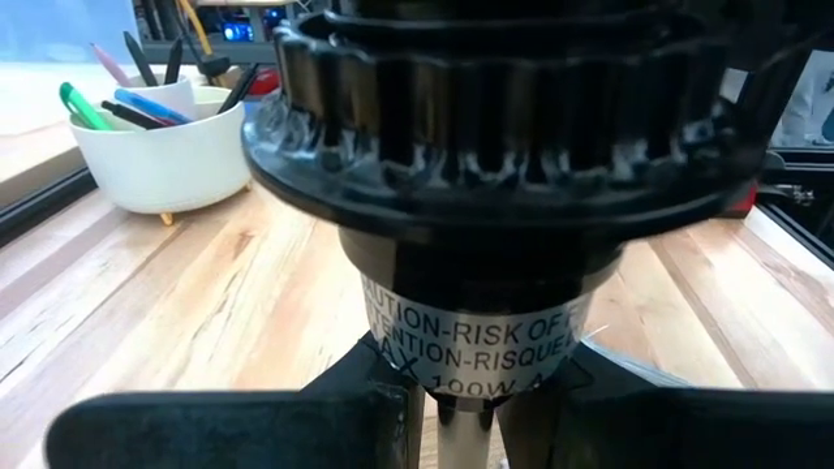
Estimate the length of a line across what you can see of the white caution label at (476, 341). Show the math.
Actual size ≈ 3.1 cm
Opposite edges: (373, 333), (571, 349)
Apparent size = √((571 − 373)² + (349 − 333)²) = 199 px
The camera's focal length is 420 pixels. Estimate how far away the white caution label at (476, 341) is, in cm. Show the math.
Distance from the camera = focal length × actual size ÷ apparent size = 420 × 3.1 ÷ 199 = 6.5 cm
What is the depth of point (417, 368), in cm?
6.3
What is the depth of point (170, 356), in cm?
26.7
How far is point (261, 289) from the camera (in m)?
0.317
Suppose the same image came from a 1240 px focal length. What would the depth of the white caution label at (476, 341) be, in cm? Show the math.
Distance from the camera = focal length × actual size ÷ apparent size = 1240 × 3.1 ÷ 199 = 19.3 cm
